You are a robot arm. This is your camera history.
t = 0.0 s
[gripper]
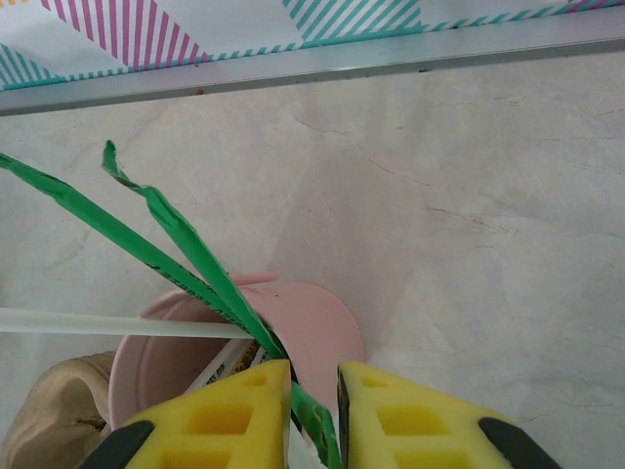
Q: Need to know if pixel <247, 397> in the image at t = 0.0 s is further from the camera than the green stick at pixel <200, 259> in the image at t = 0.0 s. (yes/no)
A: no
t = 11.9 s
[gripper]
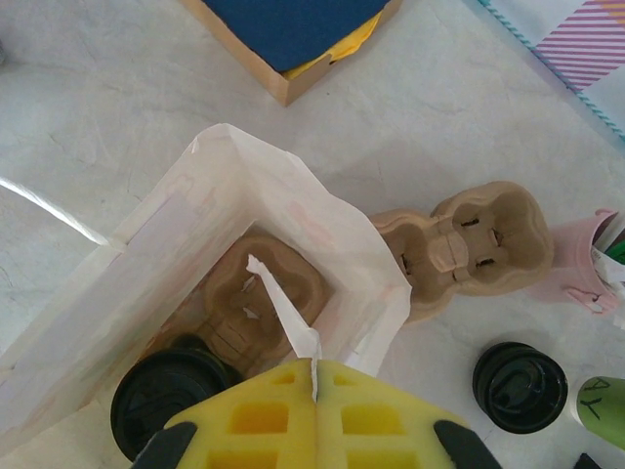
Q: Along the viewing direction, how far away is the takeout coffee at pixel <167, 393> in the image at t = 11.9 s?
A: 10.9 inches
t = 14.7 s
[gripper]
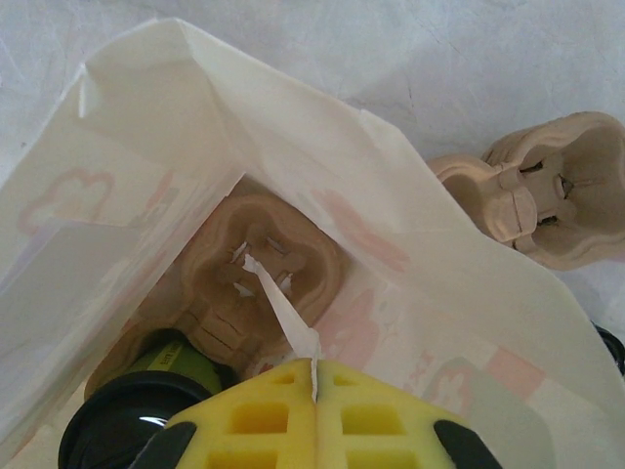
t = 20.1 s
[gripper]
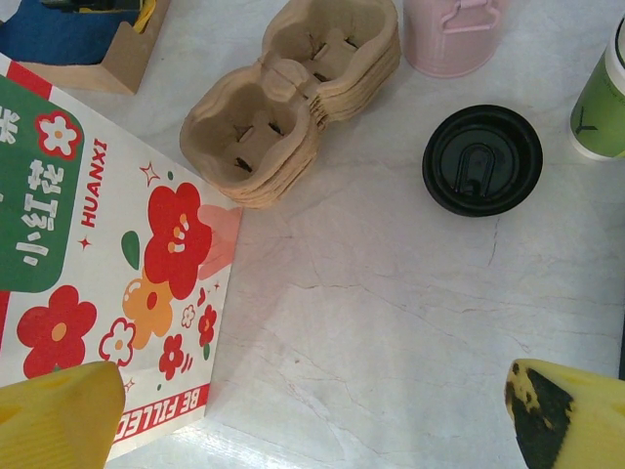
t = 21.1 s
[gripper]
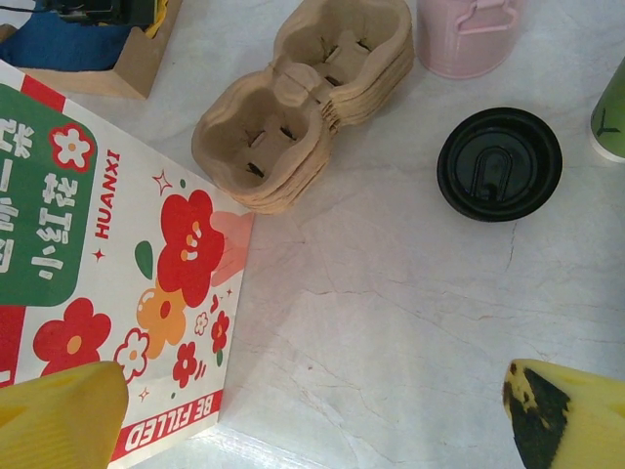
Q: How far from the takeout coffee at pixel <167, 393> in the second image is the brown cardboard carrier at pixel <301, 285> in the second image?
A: 6.2 inches
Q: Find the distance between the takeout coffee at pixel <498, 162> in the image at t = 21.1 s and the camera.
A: 12.5 inches
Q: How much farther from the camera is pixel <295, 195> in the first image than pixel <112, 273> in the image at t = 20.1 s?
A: 1.8 inches
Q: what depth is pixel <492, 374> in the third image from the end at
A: 4.3 inches
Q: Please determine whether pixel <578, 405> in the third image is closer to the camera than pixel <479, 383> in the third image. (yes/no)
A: yes
